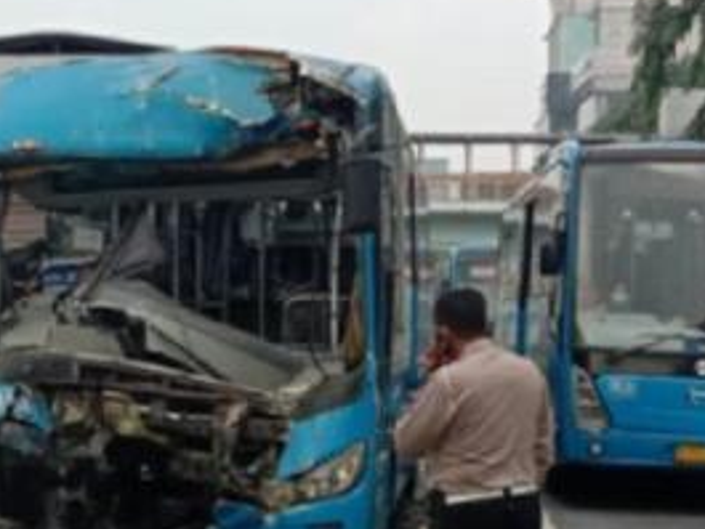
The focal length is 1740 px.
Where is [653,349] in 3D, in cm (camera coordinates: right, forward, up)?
(255, 1481, -72)

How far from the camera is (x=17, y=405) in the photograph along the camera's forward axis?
30.4 ft

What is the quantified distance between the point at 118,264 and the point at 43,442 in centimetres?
155

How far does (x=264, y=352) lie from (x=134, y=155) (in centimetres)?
136

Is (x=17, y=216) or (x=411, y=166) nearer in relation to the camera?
(x=17, y=216)

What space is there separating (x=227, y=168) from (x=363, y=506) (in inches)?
86.1

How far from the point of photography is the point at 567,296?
49.8 ft

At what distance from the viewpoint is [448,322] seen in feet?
20.5

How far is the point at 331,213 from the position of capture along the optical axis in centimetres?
1019

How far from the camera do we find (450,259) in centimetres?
4197

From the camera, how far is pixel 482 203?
56.3 meters

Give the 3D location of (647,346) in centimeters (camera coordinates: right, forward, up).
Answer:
(250, 1482, -70)

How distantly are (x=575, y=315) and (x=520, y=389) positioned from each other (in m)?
9.10

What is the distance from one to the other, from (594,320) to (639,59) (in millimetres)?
21031

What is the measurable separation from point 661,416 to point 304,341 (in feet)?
17.6

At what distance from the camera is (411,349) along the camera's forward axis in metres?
13.9

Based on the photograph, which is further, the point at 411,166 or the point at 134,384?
the point at 411,166

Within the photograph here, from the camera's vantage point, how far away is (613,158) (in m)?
15.2

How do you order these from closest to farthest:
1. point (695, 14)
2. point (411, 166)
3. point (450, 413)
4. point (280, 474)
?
point (450, 413) < point (280, 474) < point (411, 166) < point (695, 14)

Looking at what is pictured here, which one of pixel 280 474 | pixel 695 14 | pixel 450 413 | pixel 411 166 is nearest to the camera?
pixel 450 413

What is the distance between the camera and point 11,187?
10.5m

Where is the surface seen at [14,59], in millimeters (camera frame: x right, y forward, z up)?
(-4121, 21257, 2497)

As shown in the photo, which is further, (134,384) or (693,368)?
(693,368)
